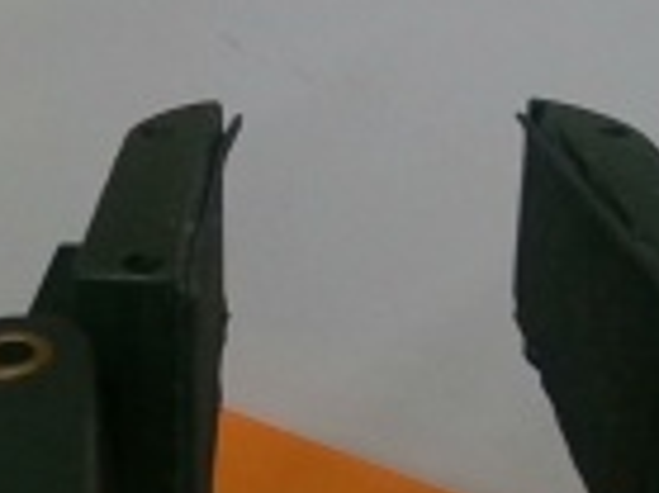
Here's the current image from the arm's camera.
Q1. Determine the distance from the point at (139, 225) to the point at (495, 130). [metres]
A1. about 0.123 metres

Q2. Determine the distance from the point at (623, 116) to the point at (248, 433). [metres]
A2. about 0.095 metres

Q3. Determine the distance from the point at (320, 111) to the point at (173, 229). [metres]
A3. about 0.118 metres

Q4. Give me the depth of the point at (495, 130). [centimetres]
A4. about 19.5 centimetres

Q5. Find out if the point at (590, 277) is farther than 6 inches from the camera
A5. no

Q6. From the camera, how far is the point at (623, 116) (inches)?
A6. about 7.8 inches

